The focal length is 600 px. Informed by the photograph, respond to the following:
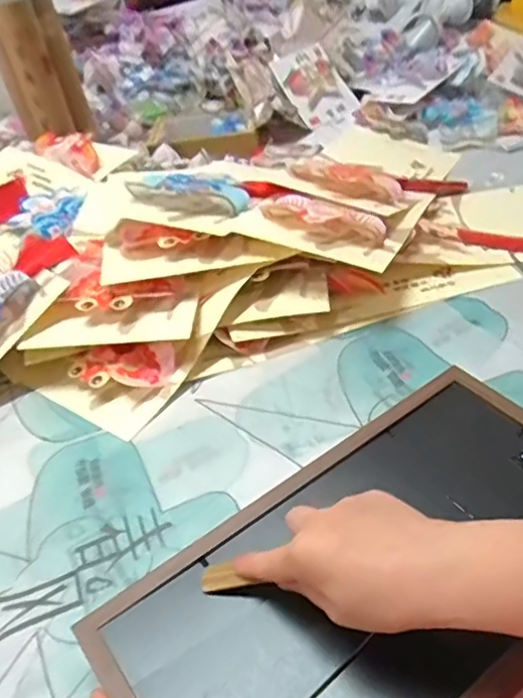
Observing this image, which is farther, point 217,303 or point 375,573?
point 217,303

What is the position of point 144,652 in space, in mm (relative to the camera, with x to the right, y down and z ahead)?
(-73, 187, 357)

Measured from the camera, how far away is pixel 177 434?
1.825 ft

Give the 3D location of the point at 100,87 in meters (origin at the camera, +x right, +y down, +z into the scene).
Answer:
(-0.322, -0.519, 1.335)

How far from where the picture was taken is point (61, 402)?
62.4 centimetres

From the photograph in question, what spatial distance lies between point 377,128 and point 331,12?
0.635 meters

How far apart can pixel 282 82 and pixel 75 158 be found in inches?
16.13

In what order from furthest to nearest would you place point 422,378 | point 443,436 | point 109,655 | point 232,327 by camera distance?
point 232,327, point 422,378, point 443,436, point 109,655

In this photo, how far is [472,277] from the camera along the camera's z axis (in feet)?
2.198

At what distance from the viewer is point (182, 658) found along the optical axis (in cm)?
35.1

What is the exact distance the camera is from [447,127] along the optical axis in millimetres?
987

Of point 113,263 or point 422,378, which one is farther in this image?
point 113,263

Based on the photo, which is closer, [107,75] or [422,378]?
[422,378]

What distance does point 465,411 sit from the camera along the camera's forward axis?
45.7 cm

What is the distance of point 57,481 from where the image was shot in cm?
53.5

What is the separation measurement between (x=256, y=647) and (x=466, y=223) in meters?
0.618

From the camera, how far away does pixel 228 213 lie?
68.2 cm

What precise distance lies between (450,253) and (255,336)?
0.829 feet

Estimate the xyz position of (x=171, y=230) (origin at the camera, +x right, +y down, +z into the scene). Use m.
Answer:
(-0.092, -0.119, 0.657)

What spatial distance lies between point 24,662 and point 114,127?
3.265 feet

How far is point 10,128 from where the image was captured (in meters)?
1.233

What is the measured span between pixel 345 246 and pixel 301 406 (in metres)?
0.183

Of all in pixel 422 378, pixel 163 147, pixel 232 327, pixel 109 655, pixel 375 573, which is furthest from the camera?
pixel 163 147
